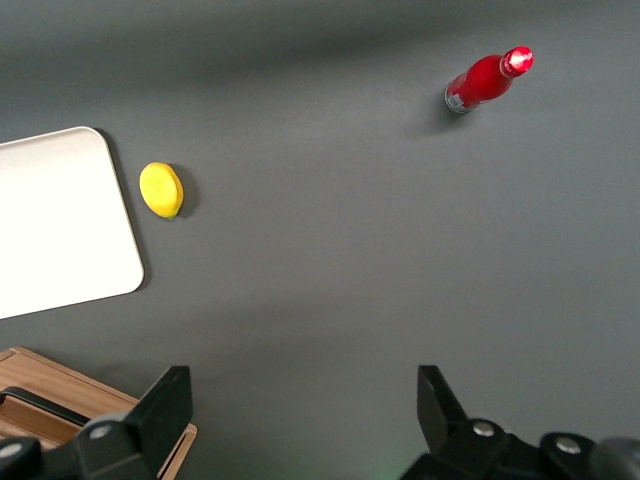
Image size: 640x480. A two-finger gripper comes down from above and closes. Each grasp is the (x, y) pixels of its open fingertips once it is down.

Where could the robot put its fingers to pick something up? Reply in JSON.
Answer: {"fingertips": [[498, 43], [507, 99]]}

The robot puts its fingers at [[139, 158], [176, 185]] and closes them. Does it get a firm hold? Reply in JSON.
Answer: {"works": false, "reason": "finger_hits_object"}

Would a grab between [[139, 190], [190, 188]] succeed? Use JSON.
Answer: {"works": true}

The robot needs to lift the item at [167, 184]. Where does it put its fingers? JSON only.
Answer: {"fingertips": [[152, 217], [194, 187]]}

